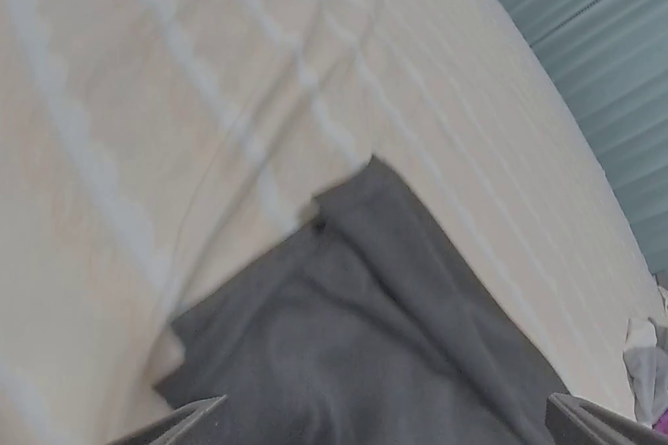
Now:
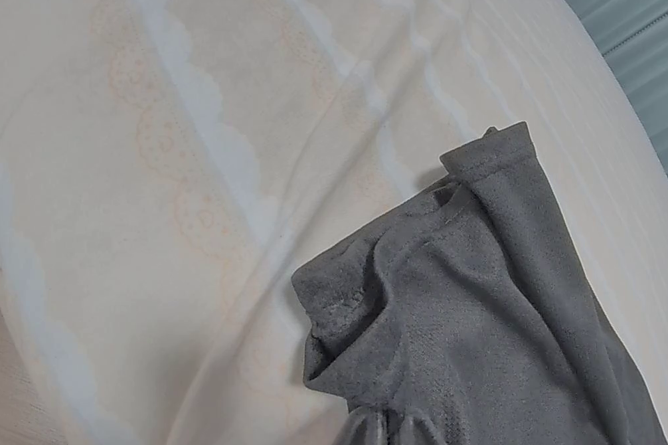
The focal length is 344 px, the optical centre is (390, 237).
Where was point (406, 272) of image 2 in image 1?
[281, 298]
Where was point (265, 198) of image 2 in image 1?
[158, 252]
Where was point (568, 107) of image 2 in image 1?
[476, 109]
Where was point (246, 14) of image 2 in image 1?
[137, 82]
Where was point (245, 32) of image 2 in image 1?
[136, 100]
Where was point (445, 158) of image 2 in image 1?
[315, 197]
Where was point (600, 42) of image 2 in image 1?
[529, 32]
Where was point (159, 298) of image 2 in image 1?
[85, 341]
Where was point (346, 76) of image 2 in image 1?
[229, 126]
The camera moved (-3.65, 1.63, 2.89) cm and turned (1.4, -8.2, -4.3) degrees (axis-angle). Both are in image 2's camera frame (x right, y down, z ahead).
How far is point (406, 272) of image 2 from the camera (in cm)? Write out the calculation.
Same point in image 1: (281, 298)
Lens distortion: small
Without the rotation = (281, 298) rotated by (-1.4, 8.2, 4.3) degrees = (328, 298)
Disparity in x = 328 - 406 = -78 px
Pixels from centre = 328 - 390 = -62 px
Depth = (focal length * move right - pixels from centre * move ahead) / disparity = (344 * (-3.65) - (-62) * 2.89) / (-78) = (-1255.6 - (-179.18)) / (-78) = -1076.42 / (-78) = 13.8 cm
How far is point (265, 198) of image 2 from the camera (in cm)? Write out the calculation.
Same point in image 1: (158, 252)
Lens distortion: too large to triangulate
Depth by eye ~ 11.3 cm
